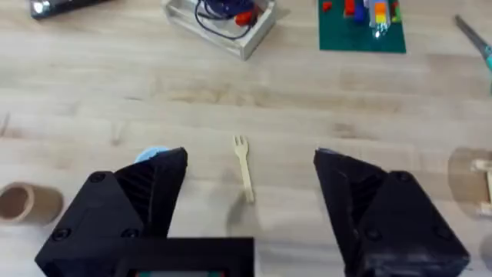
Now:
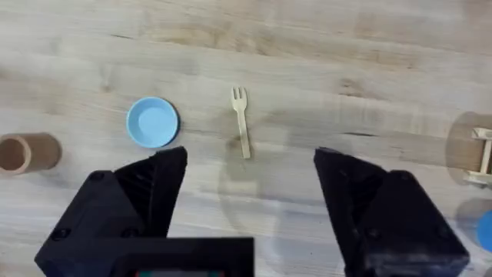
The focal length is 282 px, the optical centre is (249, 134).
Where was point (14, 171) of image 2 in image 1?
[12, 221]
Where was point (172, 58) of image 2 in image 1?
[179, 114]
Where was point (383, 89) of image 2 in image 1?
[375, 131]
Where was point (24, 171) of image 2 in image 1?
[23, 220]
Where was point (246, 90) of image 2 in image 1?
[247, 137]
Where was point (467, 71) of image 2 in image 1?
[449, 112]
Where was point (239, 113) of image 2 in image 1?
[241, 158]
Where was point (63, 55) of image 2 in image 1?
[80, 115]
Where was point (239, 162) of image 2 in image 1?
[242, 207]
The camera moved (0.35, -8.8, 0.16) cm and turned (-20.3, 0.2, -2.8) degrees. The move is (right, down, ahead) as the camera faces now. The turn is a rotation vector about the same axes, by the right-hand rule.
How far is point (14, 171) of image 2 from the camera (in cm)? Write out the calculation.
In image 1: (12, 221)
Lens distortion: small
With the camera's turn undone = (12, 221) rotated by (20.3, -0.2, 2.8) degrees = (18, 107)
Shift in y = 107 - 171 = -64 px
Pixels from centre = 107 - 134 = -27 px
Depth = (focal length * move down - pixels from centre * move ahead) / shift = (282 * (-8.8) - (-27) * 0.16) / (-64) = (-2481.6 - (-4.32)) / (-64) = -2477.28 / (-64) = 38.7 cm
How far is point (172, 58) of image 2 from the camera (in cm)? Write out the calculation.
In image 1: (179, 114)
Lens distortion: small
With the camera's turn undone = (179, 114) rotated by (20.3, -0.2, 2.8) degrees = (175, 2)
Shift in y = 2 - 58 = -56 px
Pixels from centre = 2 - 134 = -132 px
Depth = (focal length * move down - pixels from centre * move ahead) / shift = (282 * (-8.8) - (-132) * 0.16) / (-56) = (-2481.6 - (-21.12)) / (-56) = -2460.48 / (-56) = 43.9 cm
